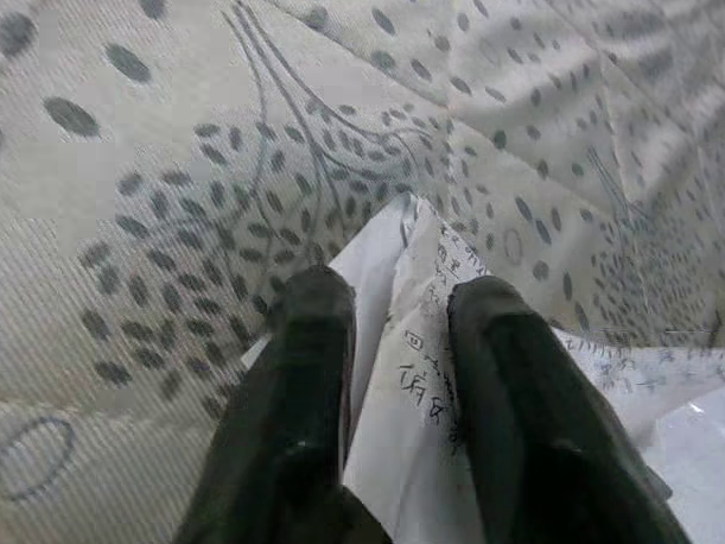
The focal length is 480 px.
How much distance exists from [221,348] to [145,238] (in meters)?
0.023

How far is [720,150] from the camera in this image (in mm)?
306

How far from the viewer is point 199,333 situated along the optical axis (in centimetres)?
8.3

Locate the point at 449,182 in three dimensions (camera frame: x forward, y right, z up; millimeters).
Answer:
(134, 24, 25)

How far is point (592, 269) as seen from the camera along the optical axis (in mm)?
165

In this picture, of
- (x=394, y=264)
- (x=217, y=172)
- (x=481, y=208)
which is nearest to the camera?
(x=217, y=172)

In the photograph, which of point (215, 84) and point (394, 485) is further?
point (215, 84)

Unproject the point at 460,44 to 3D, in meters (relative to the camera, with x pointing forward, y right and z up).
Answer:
(0.160, 0.033, 0.075)

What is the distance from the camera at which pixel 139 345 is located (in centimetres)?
7.7

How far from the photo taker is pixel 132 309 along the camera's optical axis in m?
0.078

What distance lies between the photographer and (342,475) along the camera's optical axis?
7.0cm

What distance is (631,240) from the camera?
0.625ft

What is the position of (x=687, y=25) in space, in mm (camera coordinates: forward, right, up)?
(357, 239, 181)

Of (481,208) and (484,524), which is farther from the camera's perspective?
(481,208)

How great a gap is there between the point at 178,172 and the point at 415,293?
0.188 feet

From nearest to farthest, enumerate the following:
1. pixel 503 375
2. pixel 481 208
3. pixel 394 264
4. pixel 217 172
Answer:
pixel 503 375
pixel 217 172
pixel 394 264
pixel 481 208

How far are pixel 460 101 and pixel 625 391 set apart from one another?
0.107 metres

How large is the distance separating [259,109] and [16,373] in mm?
66

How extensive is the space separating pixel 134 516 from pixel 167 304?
32 millimetres

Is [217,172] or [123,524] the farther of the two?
[217,172]

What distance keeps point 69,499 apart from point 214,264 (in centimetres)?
4.1

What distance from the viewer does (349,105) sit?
0.120 meters

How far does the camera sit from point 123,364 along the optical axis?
7.5 centimetres
